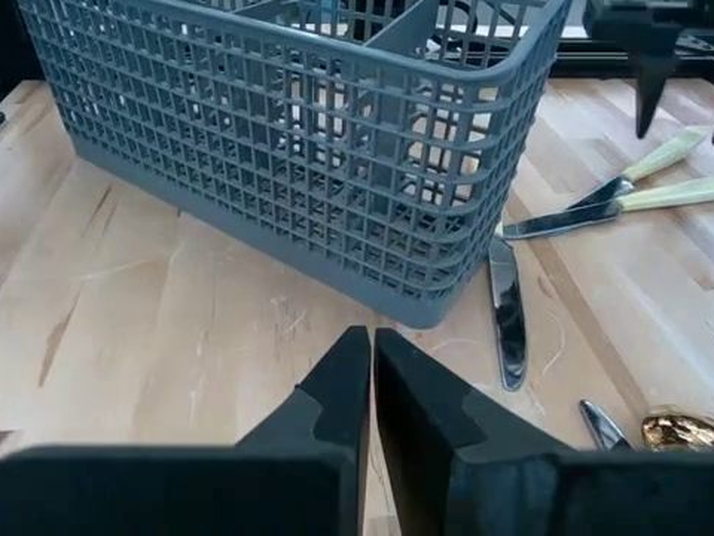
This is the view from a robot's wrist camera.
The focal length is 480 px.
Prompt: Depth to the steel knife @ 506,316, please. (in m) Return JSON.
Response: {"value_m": 0.255}

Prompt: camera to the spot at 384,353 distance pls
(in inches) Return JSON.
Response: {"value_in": 3.5}

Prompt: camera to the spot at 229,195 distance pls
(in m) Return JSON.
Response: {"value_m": 0.267}

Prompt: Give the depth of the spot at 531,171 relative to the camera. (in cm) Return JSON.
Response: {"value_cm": 37.2}

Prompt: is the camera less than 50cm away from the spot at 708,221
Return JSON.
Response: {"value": true}

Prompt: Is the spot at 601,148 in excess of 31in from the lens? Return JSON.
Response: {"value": false}

